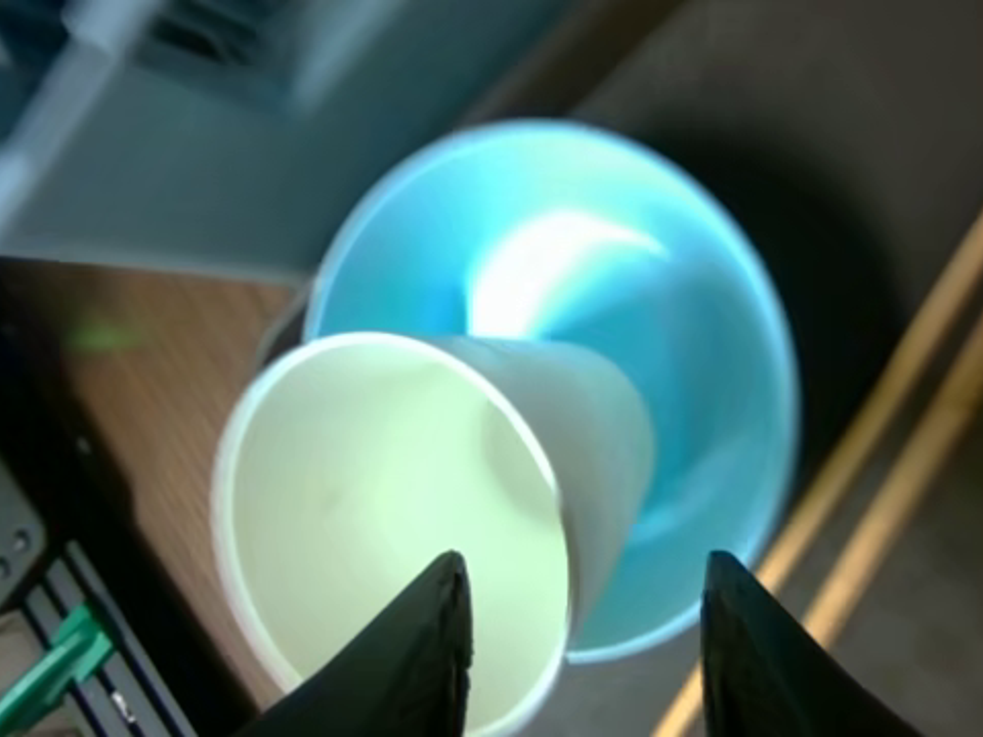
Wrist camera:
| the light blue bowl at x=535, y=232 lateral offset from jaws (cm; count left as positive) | 1.2 |
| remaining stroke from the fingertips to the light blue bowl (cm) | 10.3 |
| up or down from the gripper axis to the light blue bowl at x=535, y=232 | up |
